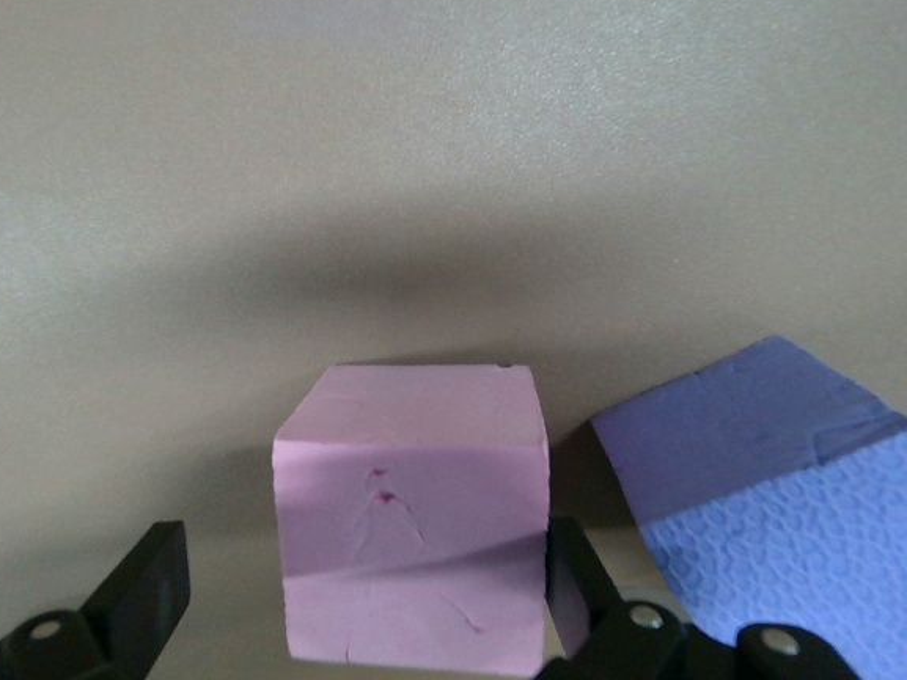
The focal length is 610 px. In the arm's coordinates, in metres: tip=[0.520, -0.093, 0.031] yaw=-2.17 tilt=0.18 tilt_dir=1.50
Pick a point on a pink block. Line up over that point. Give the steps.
Pink block: at (412, 498)
Going straight down, the gripper lands at: (367, 526)
Offset right in the image ~ 0.014 m
Offset up in the image ~ 0.020 m
Image right, in the arm's axes = (cos(yaw), sin(yaw)) = (cos(-2.17), sin(-2.17)) = (-0.564, -0.826)
Image up, in the arm's axes = (-sin(yaw), cos(yaw)) = (0.826, -0.564)
Move = offset right * image right + offset up * image up = 0.014 * (-0.564, -0.826) + 0.020 * (0.826, -0.564) = (0.009, -0.023) m
New position = tip + move = (0.520, -0.093) + (0.009, -0.023) = (0.529, -0.116) m
Length of the move = sqrt(0.009**2 + (-0.023)**2) = 0.025 m
Lined up to begin with (within 0.02 m)? 0.025 >= 0.02, so no
